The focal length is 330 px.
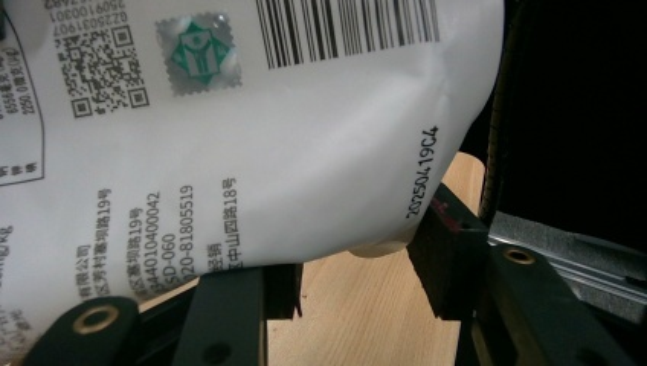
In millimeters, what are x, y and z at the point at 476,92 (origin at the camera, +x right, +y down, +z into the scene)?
(30, -18, 65)

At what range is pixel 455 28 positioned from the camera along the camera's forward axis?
59 millimetres

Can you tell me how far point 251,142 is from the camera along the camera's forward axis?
60 mm

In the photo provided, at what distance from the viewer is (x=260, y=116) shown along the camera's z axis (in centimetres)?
6.1

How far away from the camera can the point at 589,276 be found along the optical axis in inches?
40.23

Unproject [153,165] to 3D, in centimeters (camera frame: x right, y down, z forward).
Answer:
(-3.2, -0.3, 6.1)

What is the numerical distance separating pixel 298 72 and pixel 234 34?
0.014 m

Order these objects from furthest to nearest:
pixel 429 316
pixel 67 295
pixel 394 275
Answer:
pixel 394 275
pixel 429 316
pixel 67 295

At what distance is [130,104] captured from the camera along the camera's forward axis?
0.205 feet

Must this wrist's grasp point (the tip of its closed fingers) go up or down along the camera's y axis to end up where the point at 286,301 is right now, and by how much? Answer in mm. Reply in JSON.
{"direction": "down", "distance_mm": 18}

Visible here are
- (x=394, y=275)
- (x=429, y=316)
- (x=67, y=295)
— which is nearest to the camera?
(x=67, y=295)

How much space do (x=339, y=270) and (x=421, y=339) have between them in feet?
0.217

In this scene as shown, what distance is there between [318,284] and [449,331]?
8.3 cm

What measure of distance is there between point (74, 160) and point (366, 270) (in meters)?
0.193

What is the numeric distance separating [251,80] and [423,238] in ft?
0.178

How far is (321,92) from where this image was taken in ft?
0.199

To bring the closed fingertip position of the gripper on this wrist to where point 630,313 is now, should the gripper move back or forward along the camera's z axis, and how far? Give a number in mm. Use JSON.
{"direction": "forward", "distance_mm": 814}

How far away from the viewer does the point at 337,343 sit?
18.4 centimetres

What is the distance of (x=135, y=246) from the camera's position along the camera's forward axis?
58mm

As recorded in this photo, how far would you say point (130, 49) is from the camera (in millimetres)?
60

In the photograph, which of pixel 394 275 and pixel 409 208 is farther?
pixel 394 275

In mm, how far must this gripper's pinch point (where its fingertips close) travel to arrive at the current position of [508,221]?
1273

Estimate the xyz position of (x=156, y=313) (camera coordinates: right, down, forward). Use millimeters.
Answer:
(-31, 24, 61)

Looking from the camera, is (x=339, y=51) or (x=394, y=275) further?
(x=394, y=275)

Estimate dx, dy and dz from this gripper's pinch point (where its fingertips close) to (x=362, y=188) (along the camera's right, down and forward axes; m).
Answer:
(-0.002, -0.007, -0.052)

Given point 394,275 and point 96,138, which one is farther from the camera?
point 394,275

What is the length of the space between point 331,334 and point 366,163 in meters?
0.156
